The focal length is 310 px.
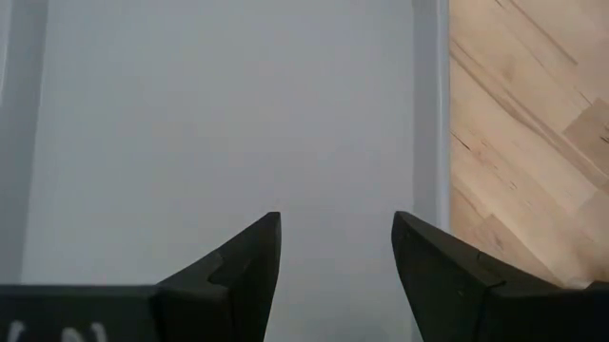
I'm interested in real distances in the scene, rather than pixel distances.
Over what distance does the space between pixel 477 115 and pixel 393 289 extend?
0.16 metres

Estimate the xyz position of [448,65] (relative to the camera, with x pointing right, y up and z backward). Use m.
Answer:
(0.111, 0.086, -0.242)

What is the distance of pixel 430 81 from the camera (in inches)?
9.64

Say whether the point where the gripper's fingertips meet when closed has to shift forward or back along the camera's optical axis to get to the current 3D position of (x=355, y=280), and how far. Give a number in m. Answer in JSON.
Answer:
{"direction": "forward", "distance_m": 0.143}

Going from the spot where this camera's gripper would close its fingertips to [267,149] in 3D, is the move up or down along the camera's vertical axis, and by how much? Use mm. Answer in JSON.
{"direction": "up", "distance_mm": 39}

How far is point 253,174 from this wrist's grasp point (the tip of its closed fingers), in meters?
0.16

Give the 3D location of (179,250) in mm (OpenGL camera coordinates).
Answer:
(-108, -64, -258)

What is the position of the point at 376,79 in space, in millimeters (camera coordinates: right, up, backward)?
(58, 81, -262)

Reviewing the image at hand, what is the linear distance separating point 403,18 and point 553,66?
13.4 centimetres

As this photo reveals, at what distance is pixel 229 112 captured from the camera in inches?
10.38

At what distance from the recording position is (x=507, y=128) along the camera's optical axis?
0.26m

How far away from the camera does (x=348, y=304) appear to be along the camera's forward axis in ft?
0.82

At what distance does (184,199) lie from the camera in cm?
26.0

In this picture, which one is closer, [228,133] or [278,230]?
[278,230]

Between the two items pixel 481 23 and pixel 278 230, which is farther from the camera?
pixel 481 23

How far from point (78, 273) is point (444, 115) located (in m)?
0.33

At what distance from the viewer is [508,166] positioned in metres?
0.26

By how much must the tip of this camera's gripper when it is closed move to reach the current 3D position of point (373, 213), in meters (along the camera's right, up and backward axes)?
(0.044, -0.014, -0.146)

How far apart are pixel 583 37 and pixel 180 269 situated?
395mm

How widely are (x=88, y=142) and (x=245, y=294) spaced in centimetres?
27.2

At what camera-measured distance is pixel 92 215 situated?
26.1 cm

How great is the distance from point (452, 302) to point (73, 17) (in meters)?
0.36

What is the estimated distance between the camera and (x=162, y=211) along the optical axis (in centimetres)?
26.0

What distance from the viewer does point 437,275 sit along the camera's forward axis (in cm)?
7.5

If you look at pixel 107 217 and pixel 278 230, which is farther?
pixel 107 217
